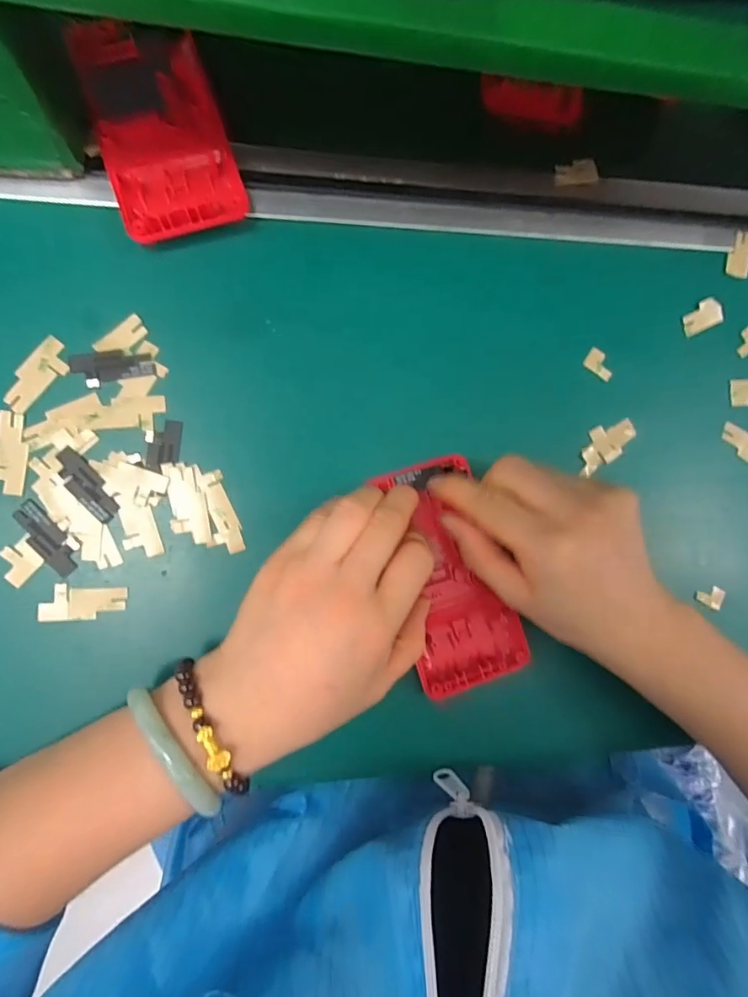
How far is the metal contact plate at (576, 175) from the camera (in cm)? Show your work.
Endpoints: (553, 177), (598, 170)
True size: about 2.7 cm
Size in the image = sqrt((598 - 553)^2 + (177 - 170)^2) = 46 px
Focal length: about 500 px
Depth = focal length * true size / size in the image = 500 * 2.7 / 46 = 29.3 cm
